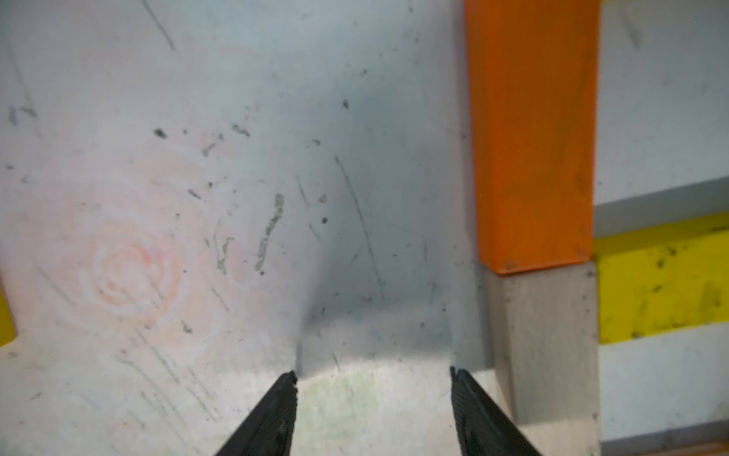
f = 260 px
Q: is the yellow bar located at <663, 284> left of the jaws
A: No.
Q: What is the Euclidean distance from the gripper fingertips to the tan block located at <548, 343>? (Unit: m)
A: I'd put it at 0.062 meters.
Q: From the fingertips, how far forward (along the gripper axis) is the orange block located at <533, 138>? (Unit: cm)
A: About 1.1 centimeters.
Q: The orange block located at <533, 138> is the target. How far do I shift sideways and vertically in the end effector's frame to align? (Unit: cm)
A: Go 4.4 centimeters right and 7.9 centimeters up.
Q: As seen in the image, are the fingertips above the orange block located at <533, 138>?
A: No.
